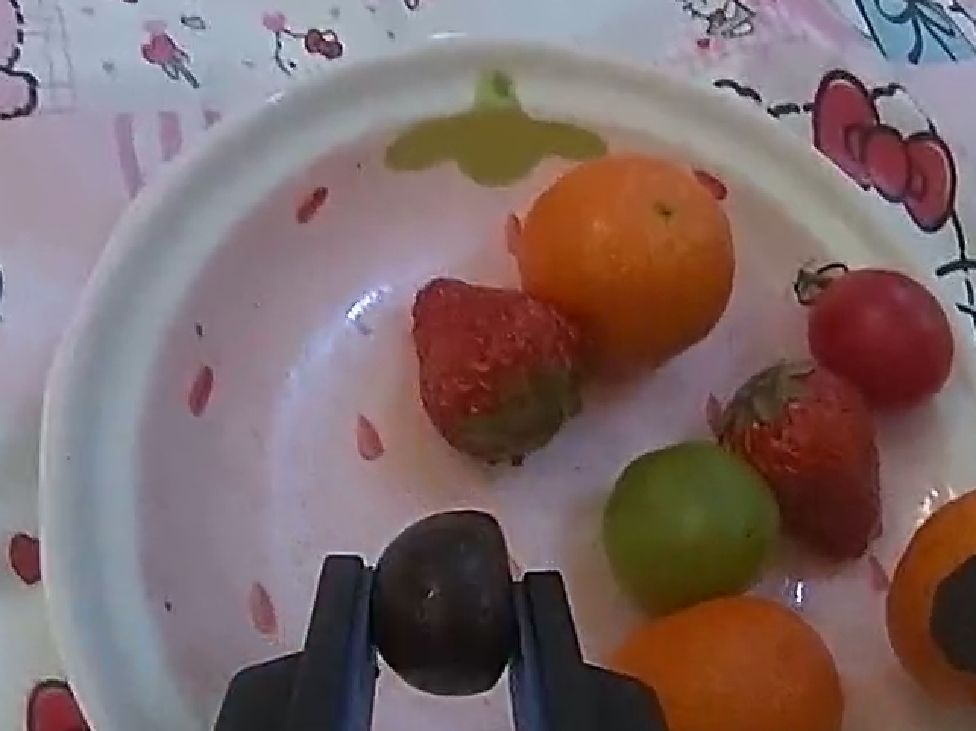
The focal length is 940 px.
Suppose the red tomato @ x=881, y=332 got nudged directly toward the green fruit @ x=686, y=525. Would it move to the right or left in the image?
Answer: left
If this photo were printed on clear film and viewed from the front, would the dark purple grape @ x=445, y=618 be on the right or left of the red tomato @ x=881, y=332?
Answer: left
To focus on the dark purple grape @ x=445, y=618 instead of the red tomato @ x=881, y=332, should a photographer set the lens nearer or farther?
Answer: nearer
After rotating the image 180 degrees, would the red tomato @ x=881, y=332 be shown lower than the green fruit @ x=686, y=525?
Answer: yes
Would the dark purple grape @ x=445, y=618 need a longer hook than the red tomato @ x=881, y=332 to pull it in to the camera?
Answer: no
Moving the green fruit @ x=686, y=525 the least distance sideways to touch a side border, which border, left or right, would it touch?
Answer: right
